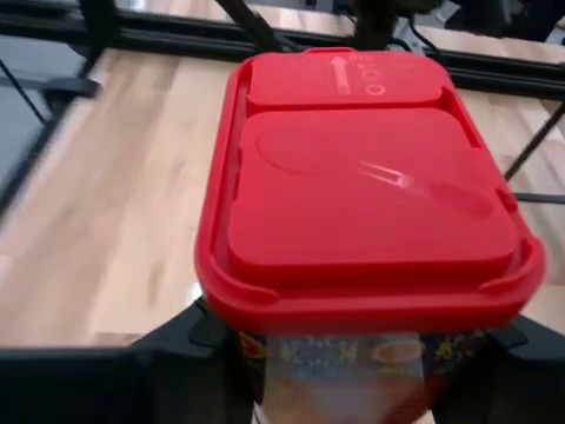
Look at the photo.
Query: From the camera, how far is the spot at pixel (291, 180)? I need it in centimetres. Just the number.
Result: 5.9
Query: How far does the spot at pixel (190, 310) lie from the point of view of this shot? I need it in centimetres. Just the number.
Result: 7.1
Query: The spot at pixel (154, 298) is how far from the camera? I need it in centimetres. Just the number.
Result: 30.5
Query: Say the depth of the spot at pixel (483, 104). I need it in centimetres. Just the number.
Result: 52.1
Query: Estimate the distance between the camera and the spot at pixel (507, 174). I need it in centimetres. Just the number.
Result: 40.4
